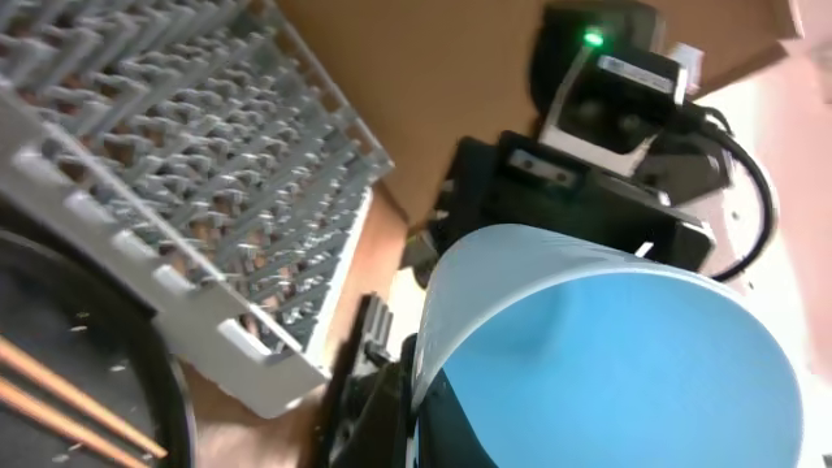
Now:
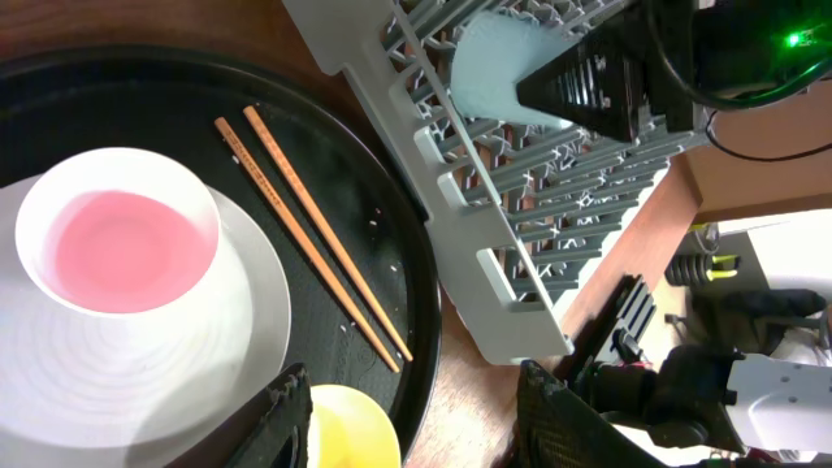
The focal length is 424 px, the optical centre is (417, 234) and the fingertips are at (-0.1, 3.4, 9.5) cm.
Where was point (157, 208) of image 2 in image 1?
out of view
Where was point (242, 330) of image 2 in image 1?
out of view
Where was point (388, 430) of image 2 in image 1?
out of view
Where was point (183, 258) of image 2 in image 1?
out of view
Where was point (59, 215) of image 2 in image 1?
out of view
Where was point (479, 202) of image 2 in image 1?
[208, 279]
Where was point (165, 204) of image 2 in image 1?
out of view
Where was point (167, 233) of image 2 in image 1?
out of view
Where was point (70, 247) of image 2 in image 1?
out of view
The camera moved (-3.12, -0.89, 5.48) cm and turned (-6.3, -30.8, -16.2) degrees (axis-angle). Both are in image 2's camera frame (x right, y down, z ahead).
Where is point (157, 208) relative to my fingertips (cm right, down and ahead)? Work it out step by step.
Same point in image 1: out of view, so can't triangulate
Depth ≈ 21.4 cm
Right of the camera = (x - centre x) × depth / focal length = (157 - 417) × 21.4 / 424 = -13.1 cm
Down from the camera = (y - centre y) × depth / focal length = (208 - 234) × 21.4 / 424 = -1.3 cm
Offset = (right, down, depth) - fingertips = (-13.1, -1.3, 21.4) - (-0.1, 3.4, 9.5) = (-13.0, -4.7, 11.9) cm
Between the fingers? no
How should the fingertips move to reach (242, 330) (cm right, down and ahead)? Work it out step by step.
Same point in image 1: out of view, so can't triangulate
Depth ≈ 29.2 cm
Right of the camera = (x - centre x) × depth / focal length = (242 - 417) × 29.2 / 424 = -12.1 cm
Down from the camera = (y - centre y) × depth / focal length = (330 - 234) × 29.2 / 424 = 6.6 cm
Offset = (right, down, depth) - fingertips = (-12.1, 6.6, 29.2) - (-0.1, 3.4, 9.5) = (-12.0, 3.2, 19.7) cm
Between the fingers? no
